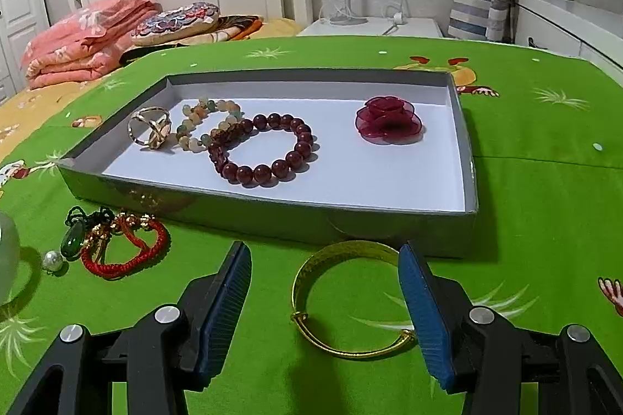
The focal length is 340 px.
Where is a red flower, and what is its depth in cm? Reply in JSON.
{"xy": [384, 117], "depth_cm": 23.7}
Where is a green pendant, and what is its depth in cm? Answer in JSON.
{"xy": [70, 249], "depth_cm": 17.4}
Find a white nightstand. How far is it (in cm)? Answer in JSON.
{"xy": [418, 25], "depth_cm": 118.7}
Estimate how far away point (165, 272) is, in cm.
16.5
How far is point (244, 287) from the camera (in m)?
0.109
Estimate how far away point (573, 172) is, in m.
0.199
